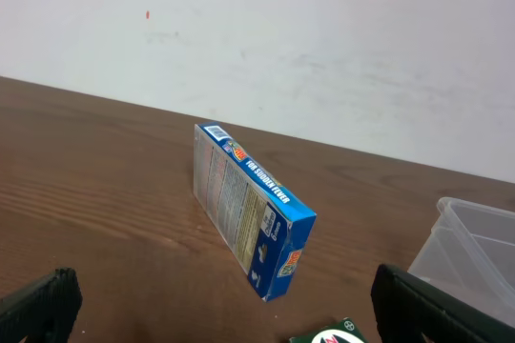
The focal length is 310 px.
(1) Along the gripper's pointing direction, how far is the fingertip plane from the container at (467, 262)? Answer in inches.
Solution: 4.8 inches
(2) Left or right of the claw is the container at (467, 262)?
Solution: Right
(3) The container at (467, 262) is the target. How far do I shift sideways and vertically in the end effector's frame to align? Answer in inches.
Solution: Right 8.0 inches / down 4.1 inches
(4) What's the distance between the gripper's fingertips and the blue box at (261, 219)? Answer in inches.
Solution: 6.7 inches
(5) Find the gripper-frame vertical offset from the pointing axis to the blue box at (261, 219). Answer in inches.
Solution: Down 3.1 inches
